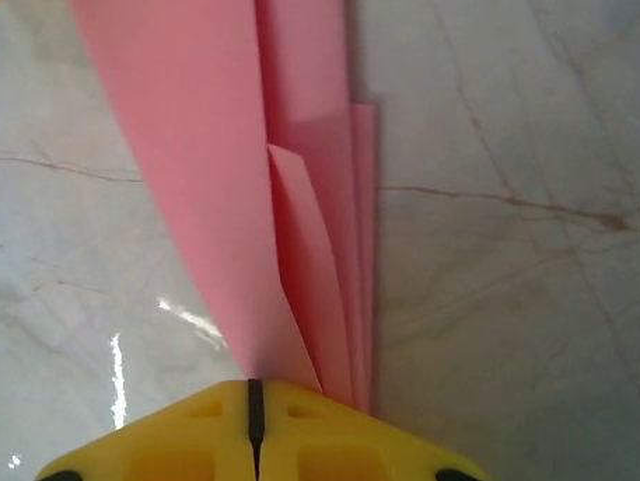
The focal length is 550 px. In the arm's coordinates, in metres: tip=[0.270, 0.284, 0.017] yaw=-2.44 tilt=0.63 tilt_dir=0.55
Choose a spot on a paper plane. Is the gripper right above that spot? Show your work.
Paper plane: pixel (228, 76)
Going straight down, the gripper lands at: (271, 396)
Gap right in the picture ≈ -0.004 m
Gap up in the picture ≈ 0.056 m
Picture right, in the arm's axes = (cos(yaw), sin(yaw)) = (cos(-2.44), sin(-2.44)) = (-0.764, -0.645)
Picture up, in the arm's axes = (-sin(yaw), cos(yaw)) = (0.645, -0.764)
Move = gap right × picture right + gap up × picture up = -0.004 × (-0.764, -0.645) + 0.056 × (0.645, -0.764) = (0.039, -0.040) m
Goal = tip + move = (0.270, 0.284) + (0.039, -0.040) = (0.309, 0.244) m
Length of the move = √(0.039² + (-0.040)²) = 0.056 m
Lined up (within 0.02 m)? 0.056 ≥ 0.02, so no
